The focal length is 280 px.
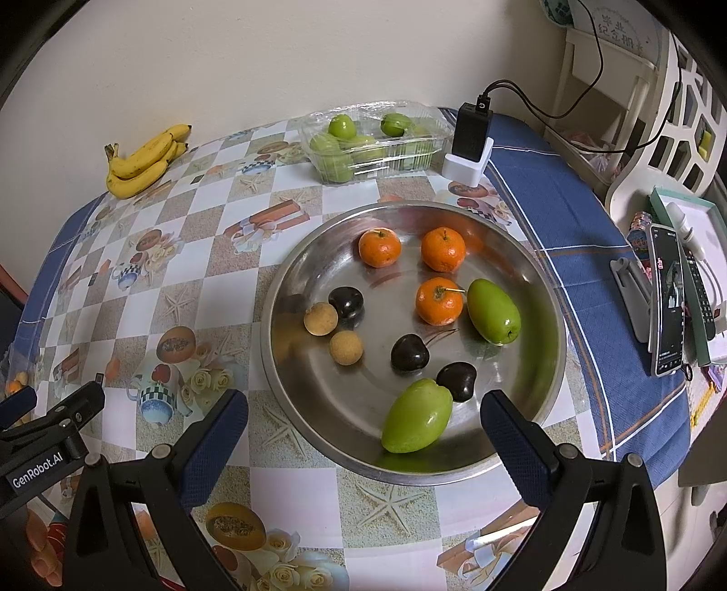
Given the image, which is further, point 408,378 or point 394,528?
point 408,378

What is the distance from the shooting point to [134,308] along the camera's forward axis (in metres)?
0.253

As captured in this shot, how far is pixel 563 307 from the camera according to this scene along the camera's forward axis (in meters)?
0.220

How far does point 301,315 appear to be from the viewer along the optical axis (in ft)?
0.733

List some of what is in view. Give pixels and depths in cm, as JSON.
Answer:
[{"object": "cherry", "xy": [457, 381], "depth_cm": 17.8}, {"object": "metal tray", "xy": [536, 291], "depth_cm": 20.4}, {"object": "charger", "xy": [470, 141], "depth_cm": 26.4}, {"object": "bananas", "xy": [146, 159], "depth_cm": 35.3}]

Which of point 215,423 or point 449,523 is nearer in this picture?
point 215,423

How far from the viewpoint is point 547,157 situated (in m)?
0.350

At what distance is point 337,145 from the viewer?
0.998 ft

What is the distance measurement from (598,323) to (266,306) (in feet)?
1.031

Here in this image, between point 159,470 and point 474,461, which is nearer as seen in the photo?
point 159,470

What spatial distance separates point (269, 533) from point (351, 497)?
70 millimetres

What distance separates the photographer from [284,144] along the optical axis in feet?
1.253

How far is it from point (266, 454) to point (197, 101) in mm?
609

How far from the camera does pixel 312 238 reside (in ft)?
0.760

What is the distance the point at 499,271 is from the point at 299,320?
0.182 meters

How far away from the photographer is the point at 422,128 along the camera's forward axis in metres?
0.309

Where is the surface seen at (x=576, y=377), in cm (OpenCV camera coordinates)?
(18.7, 5.6, 18.6)

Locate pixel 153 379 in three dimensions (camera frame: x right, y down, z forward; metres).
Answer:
(-0.202, 0.065, 0.209)
